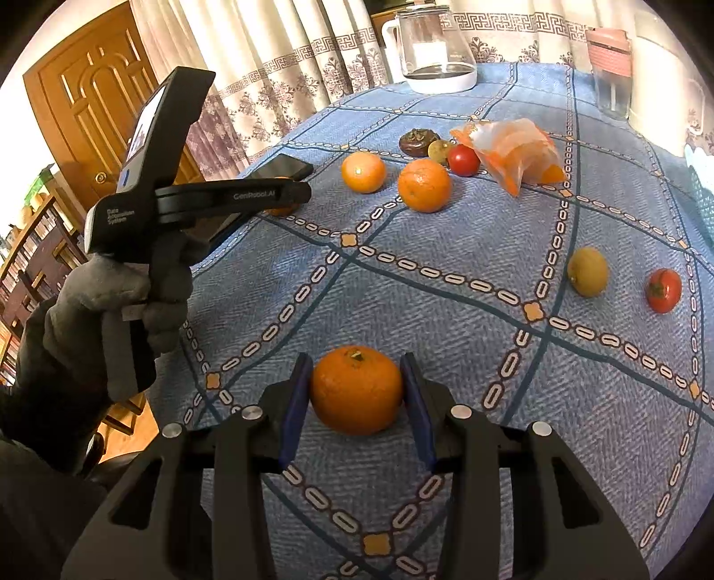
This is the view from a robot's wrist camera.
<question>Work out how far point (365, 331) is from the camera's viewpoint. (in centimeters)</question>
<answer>14.6 cm.</answer>
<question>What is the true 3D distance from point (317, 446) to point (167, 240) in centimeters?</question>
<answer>13.0 cm.</answer>
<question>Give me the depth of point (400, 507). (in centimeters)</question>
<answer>8.3 cm.</answer>
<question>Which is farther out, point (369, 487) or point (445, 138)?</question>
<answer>Point (445, 138).</answer>
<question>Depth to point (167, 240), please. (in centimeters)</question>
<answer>12.3 cm.</answer>
